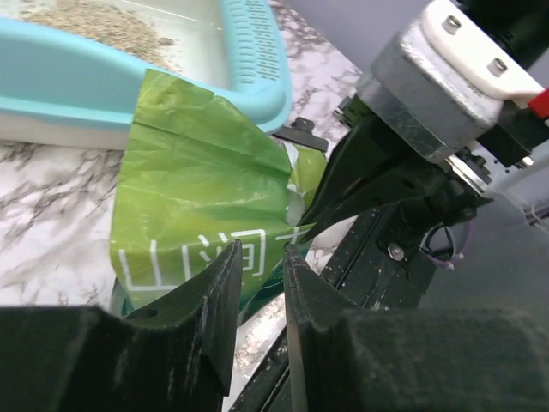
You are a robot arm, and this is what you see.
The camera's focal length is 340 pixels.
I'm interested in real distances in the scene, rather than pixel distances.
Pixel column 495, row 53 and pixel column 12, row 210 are 17.3in apart.
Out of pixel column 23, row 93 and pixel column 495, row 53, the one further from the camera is pixel column 23, row 93.
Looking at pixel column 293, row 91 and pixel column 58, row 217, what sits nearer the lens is pixel column 58, row 217.
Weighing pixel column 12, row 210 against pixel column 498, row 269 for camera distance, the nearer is pixel column 12, row 210.
